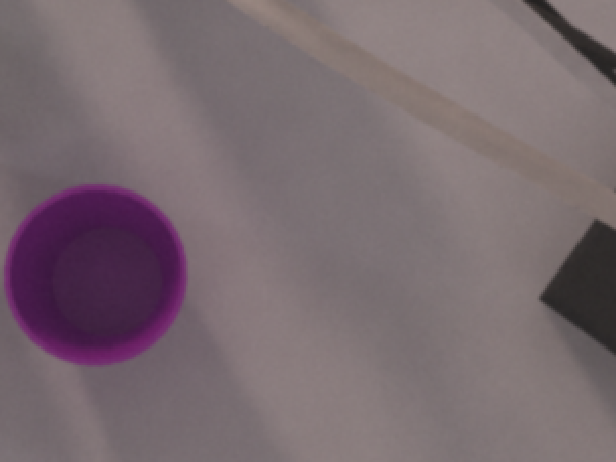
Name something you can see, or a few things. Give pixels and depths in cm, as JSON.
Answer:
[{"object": "cup", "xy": [96, 274], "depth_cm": 124.6}]

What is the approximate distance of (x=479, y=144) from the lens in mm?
1005

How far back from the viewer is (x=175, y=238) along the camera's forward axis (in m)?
1.17

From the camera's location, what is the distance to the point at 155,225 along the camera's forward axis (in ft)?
3.93

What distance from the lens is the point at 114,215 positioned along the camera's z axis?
1.22 m

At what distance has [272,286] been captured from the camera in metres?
1.25

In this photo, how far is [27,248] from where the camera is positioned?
119.2cm
